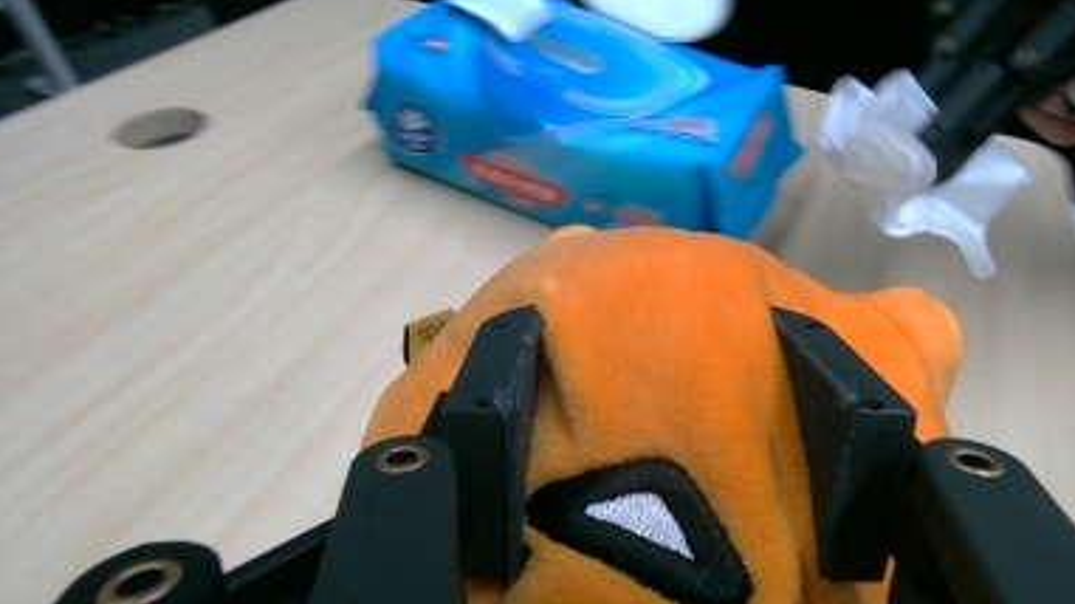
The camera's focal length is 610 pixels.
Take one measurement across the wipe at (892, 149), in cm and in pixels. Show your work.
Actual span: about 7.2 cm
Opposite edges: (831, 102), (990, 225)
Apparent span = sqrt((990 - 831)^2 + (225 - 102)^2) = 201 px
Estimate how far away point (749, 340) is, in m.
0.093
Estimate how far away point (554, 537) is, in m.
0.083
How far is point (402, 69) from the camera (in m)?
0.301
